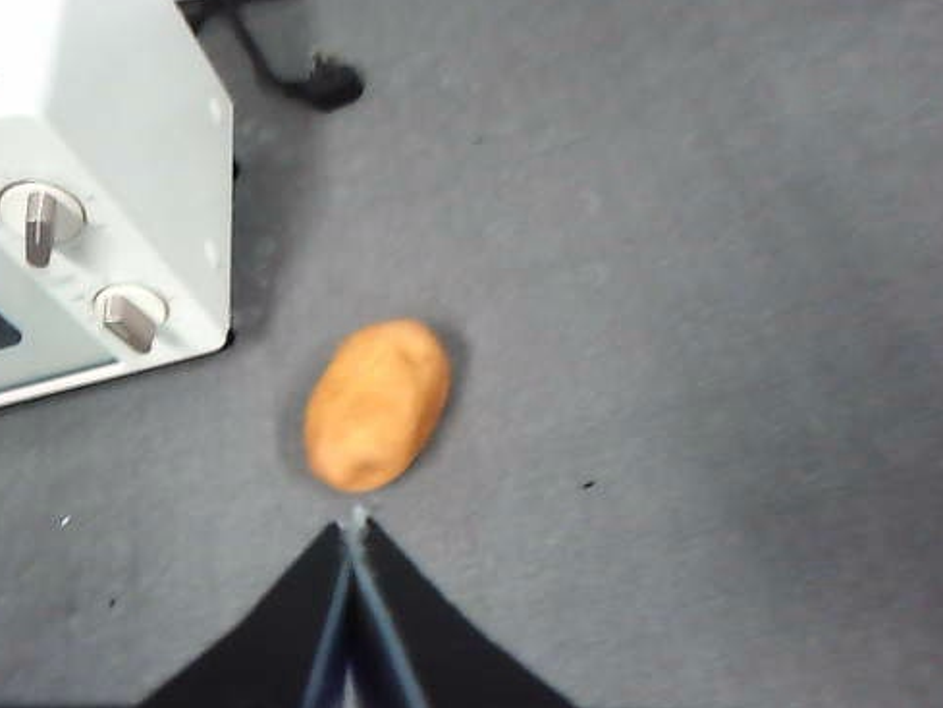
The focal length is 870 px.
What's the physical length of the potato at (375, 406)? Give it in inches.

3.6 in.

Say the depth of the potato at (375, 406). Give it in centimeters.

40.2 cm.

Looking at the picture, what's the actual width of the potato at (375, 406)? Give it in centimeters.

6.0 cm.

